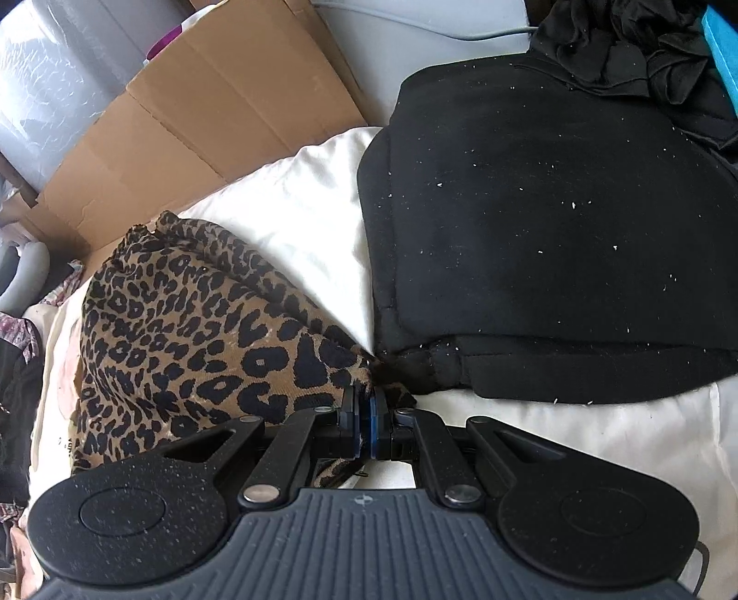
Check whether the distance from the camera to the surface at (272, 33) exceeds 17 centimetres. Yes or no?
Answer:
Yes.
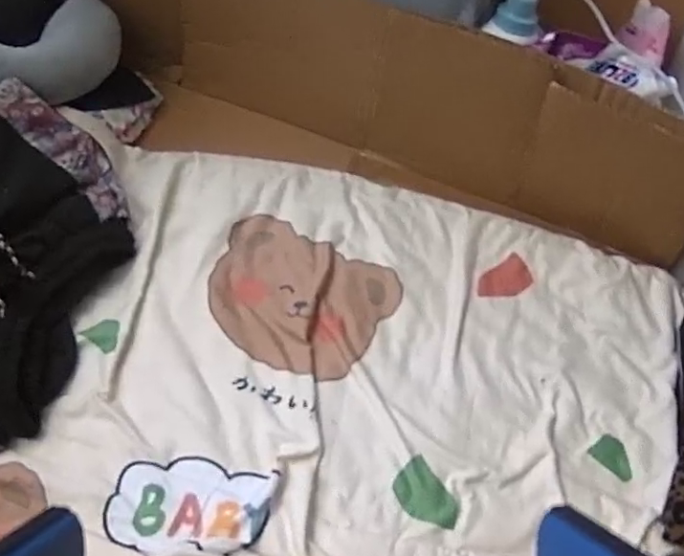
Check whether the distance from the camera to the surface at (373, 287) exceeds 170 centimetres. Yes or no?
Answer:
No.
